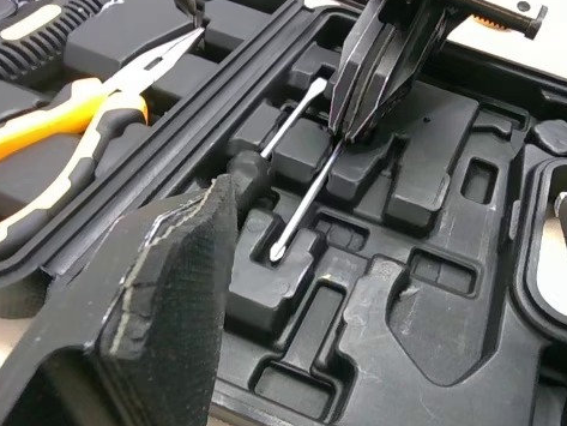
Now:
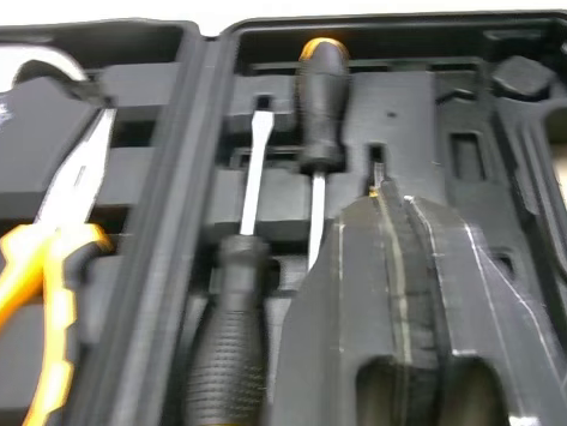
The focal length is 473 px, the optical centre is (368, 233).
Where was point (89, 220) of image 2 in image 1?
[142, 93]
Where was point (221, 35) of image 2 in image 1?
[315, 9]
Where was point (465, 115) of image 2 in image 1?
[495, 149]
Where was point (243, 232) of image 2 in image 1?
[260, 155]
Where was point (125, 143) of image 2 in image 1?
[200, 55]
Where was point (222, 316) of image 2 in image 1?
hidden
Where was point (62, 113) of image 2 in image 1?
[165, 17]
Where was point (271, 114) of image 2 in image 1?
[326, 82]
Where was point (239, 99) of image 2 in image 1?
[308, 61]
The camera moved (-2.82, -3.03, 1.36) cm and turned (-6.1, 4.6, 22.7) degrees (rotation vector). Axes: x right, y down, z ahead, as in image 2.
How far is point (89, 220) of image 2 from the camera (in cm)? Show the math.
Same point in image 1: (142, 93)
Lens distortion: small
With the camera's turn undone = (142, 93) rotated by (6.1, -4.6, -22.7) degrees = (37, 145)
Shift in y = 145 - 220 = -75 px
Pixels from centre = 145 - 233 = -88 px
Depth = (focal length * move down - pixels from centre * move ahead) / shift = (473 * (-3.03) - (-88) * 1.36) / (-75) = (-1433.19 - (-119.68)) / (-75) = -1313.51 / (-75) = 17.5 cm
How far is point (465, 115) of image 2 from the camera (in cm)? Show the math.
Same point in image 1: (495, 149)
Lens distortion: small
With the camera's turn undone = (495, 149) rotated by (6.1, -4.6, -22.7) degrees = (407, 63)
Shift in x = 407 - 465 = -58 px
Pixels from centre = 407 - 368 = 39 px
Depth = (focal length * move right - pixels from centre * move ahead) / shift = (473 * (-2.82) - 39 * 1.36) / (-58) = (-1333.86 - 53.04) / (-58) = -1386.9 / (-58) = 23.9 cm
